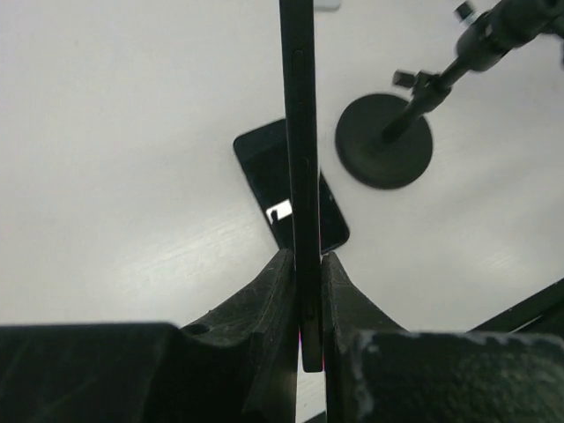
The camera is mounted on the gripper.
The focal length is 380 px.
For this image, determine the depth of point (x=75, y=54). 43 cm
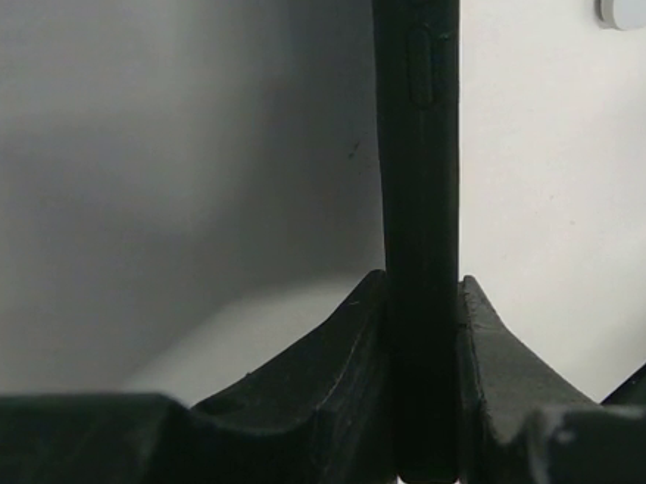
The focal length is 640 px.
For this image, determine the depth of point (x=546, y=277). 25 cm
